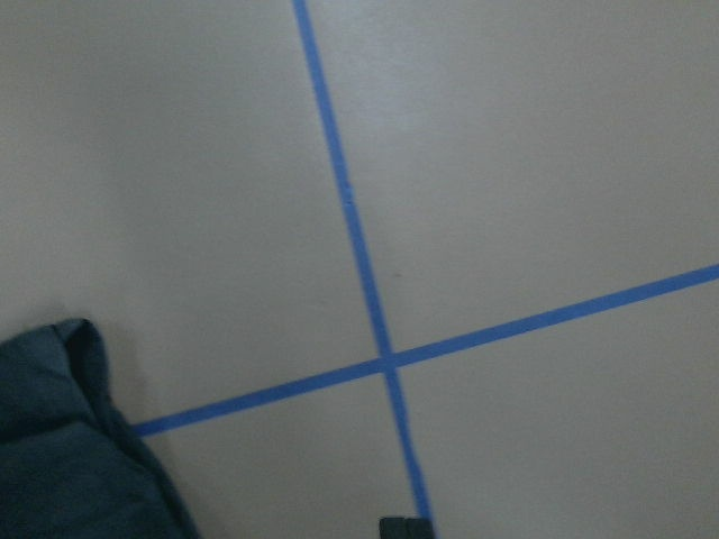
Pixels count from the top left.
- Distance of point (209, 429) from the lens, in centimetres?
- 34.9 centimetres
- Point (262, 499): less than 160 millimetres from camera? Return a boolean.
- false
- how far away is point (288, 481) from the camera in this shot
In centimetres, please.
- 34.5 centimetres
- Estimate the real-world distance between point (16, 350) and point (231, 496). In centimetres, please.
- 17.7 centimetres
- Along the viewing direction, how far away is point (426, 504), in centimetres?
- 34.1 centimetres
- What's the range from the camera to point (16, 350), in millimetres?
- 351 millimetres
